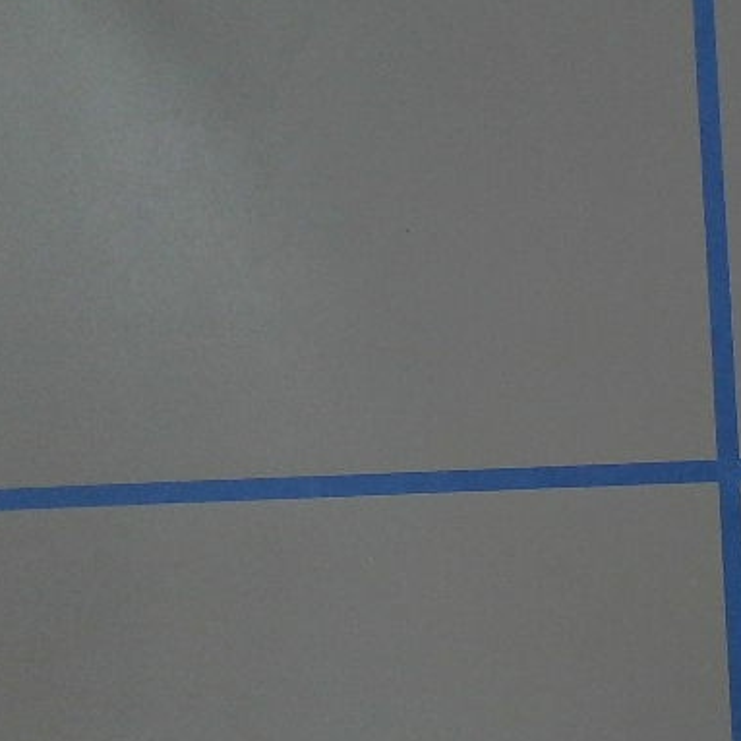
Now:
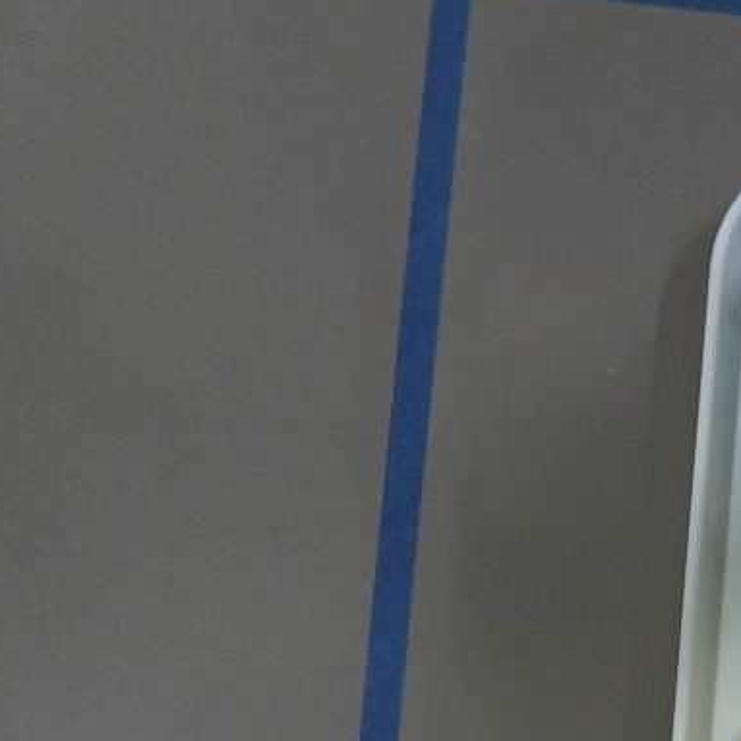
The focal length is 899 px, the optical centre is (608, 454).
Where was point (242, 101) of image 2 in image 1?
[619, 569]
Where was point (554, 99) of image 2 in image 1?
out of view
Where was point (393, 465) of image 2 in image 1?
out of view
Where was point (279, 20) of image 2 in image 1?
[634, 518]
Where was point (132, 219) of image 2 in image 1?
[566, 648]
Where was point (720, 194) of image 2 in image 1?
out of view
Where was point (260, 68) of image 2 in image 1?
[627, 548]
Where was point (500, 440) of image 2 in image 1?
out of view
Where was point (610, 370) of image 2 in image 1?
out of view
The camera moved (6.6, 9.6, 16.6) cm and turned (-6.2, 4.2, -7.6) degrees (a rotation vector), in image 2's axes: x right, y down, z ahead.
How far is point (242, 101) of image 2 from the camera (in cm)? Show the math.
In image 1: (619, 569)
Lens distortion: small
Corrected for the turn = (619, 569) rotated by (6.2, -4.2, 7.6) degrees = (545, 468)
Parallax in y = 468 - 101 = 367 px
Pixels from centre = 468 - 454 = 14 px
Depth = (focal length · move down - pixels from centre · move ahead) / parallax = (899 · 9.6 - 14 · 16.6) / 367 = (8630.4 - 232.4) / 367 = 8398 / 367 = 22.9 cm
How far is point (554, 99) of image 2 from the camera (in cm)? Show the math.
In image 1: out of view, so can't triangulate
Estimated depth ≈ 23.3 cm
